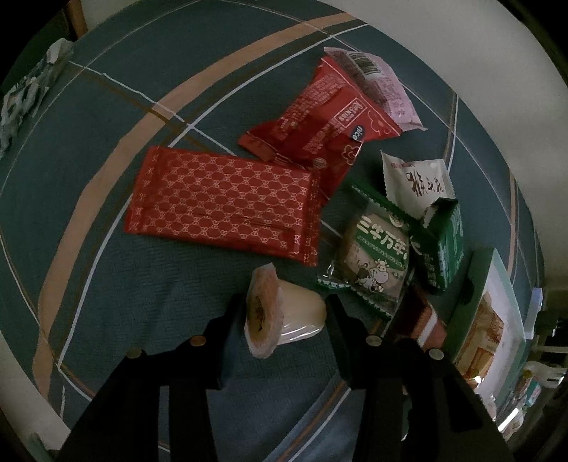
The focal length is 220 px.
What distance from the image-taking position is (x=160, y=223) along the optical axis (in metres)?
0.113

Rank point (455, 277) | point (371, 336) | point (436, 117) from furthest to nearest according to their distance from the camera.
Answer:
point (436, 117) > point (455, 277) > point (371, 336)

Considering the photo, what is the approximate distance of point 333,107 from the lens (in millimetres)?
102

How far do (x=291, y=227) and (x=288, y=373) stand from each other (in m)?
0.092

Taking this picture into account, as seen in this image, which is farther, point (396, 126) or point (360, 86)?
point (360, 86)

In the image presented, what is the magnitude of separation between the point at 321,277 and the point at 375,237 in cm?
4.1

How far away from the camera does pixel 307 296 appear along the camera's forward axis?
0.329 ft

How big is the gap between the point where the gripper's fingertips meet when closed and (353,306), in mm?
47

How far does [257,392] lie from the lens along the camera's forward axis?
0.382ft

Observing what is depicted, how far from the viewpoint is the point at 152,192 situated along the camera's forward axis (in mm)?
113

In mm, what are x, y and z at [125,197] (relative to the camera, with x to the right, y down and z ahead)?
(-104, -31, 114)

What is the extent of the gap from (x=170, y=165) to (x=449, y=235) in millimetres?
178

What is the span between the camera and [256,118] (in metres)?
0.138

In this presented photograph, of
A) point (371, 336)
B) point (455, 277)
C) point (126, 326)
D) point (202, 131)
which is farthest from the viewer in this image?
point (455, 277)

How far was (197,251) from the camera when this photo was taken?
121mm

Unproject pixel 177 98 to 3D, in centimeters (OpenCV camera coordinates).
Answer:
(-8.3, -11.4, 12.9)

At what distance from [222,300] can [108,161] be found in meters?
0.131

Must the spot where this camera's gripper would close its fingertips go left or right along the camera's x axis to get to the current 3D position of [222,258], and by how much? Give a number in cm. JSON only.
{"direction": "left", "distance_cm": 3.5}

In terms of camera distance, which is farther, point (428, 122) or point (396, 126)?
point (428, 122)

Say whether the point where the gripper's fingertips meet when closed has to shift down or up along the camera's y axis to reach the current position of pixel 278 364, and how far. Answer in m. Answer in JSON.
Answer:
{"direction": "down", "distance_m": 0.040}

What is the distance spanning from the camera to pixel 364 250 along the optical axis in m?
0.121

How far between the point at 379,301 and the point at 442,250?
5.1 centimetres

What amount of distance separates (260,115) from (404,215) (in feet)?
0.405

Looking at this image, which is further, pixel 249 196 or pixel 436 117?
pixel 436 117

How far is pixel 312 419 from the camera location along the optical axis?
120 mm

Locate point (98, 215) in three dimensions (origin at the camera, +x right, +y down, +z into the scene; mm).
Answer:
(-126, -20, 109)

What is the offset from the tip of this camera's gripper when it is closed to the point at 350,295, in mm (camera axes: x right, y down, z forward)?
(44, -1, 5)
